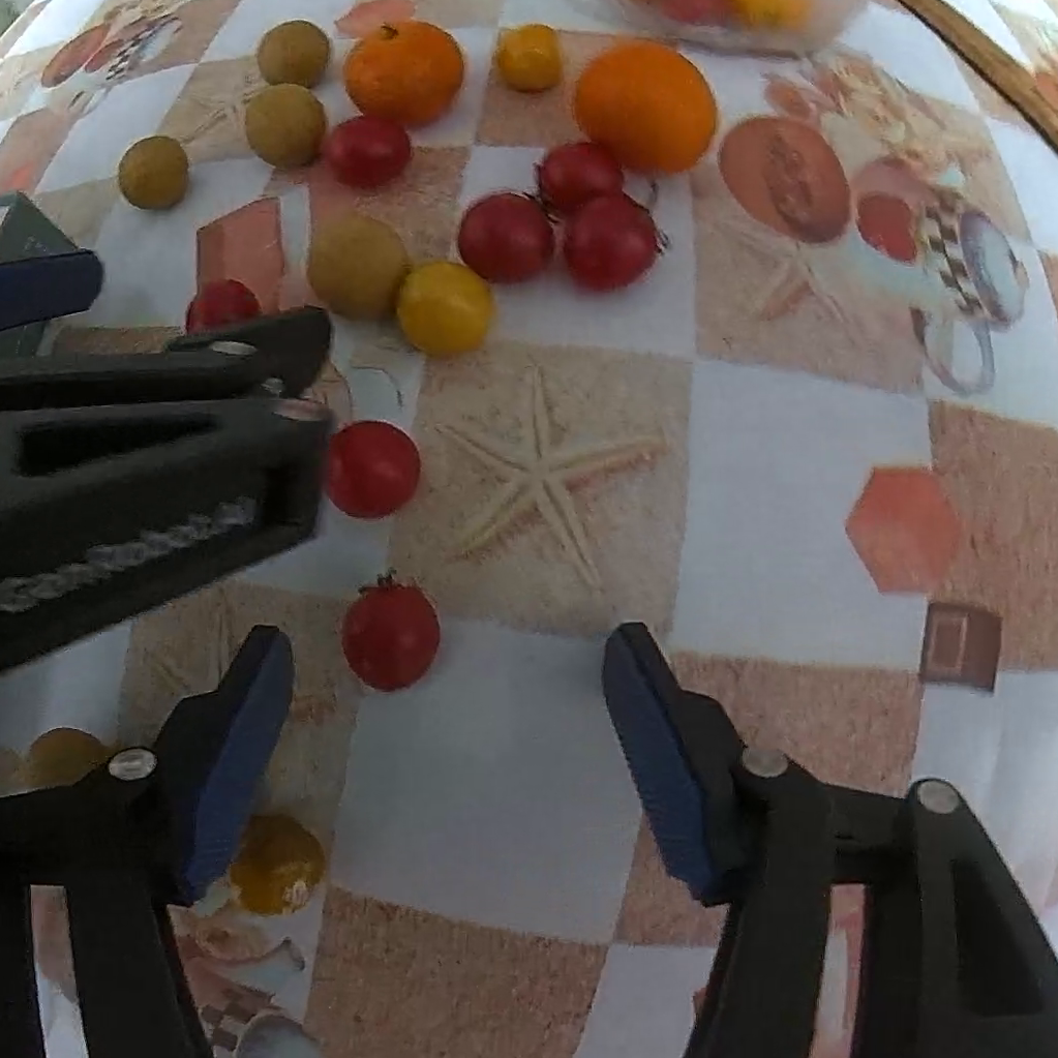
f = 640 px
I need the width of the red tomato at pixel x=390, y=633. Approximately 2.0 cm
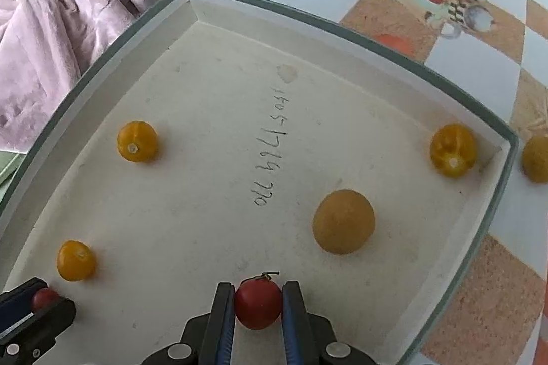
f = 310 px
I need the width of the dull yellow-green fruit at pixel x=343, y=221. Approximately 2.4 cm
